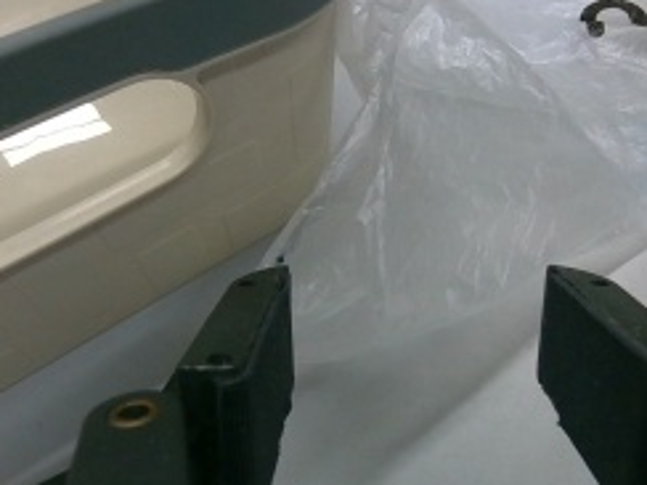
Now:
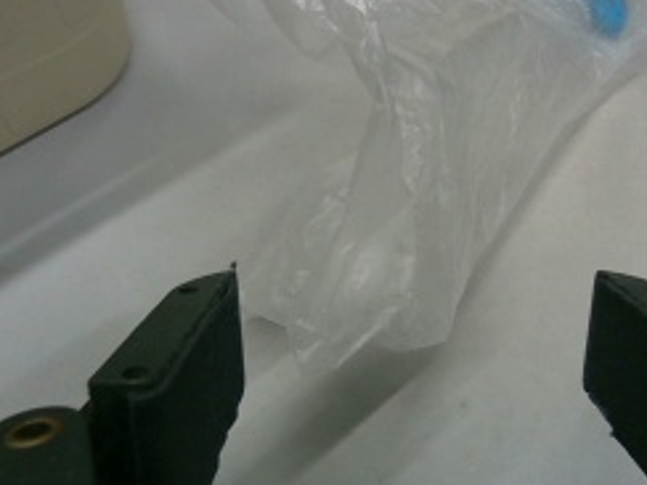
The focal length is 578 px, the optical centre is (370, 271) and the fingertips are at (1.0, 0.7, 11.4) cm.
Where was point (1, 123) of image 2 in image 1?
[226, 241]
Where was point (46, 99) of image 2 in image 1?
[262, 220]
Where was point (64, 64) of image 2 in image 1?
[284, 191]
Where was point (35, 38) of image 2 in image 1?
[272, 173]
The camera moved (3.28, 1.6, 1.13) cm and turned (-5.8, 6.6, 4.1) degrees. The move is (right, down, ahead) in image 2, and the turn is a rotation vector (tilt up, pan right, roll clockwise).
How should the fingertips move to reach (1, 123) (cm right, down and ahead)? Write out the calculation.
Same point in image 1: (226, 241)
Lens distortion: small
Without the rotation = (226, 241) rotated by (5.8, -6.6, -4.1) degrees = (147, 193)
Shift in x = 147 − 1 = 146 px
Pixels from centre = 147 − 370 = -223 px
Depth = (focal length × move right − pixels from centre × move ahead) ÷ shift = (578 × 3.28 − (-223) × 1.13) ÷ 146 = (1895.84 − (-251.99)) ÷ 146 = 2147.83 ÷ 146 = 14.7 cm
Right of the camera = (x − centre x) × depth ÷ focal length = (1 − 370) × 14.7 ÷ 578 = -9.4 cm
Down from the camera = (y − centre y) × depth ÷ focal length = (123 − 271) × 14.7 ÷ 578 = -3.8 cm
Offset = (right, down, depth) − fingertips = (-9.4, -3.8, 14.7) − (1.0, 0.7, 11.4) = (-10.4, -4.5, 3.3) cm
Between the fingers? no
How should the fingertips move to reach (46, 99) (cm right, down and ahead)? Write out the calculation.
Same point in image 1: (262, 220)
Lens distortion: small
Without the rotation = (262, 220) rotated by (5.8, -6.6, -4.1) degrees = (184, 169)
Shift in x = 184 − 46 = 138 px
Pixels from centre = 184 − 370 = -186 px
Depth = (focal length × move right − pixels from centre × move ahead) ÷ shift = (578 × 3.28 − (-186) × 1.13) ÷ 138 = (1895.84 − (-210.18)) ÷ 138 = 2106.02 ÷ 138 = 15.3 cm
Right of the camera = (x − centre x) × depth ÷ focal length = (46 − 370) × 15.3 ÷ 578 = -8.6 cm
Down from the camera = (y − centre y) × depth ÷ focal length = (99 − 271) × 15.3 ÷ 578 = -4.6 cm
Offset = (right, down, depth) − fingertips = (-8.6, -4.6, 15.3) − (1.0, 0.7, 11.4) = (-9.6, -5.3, 3.9) cm
Between the fingers? no
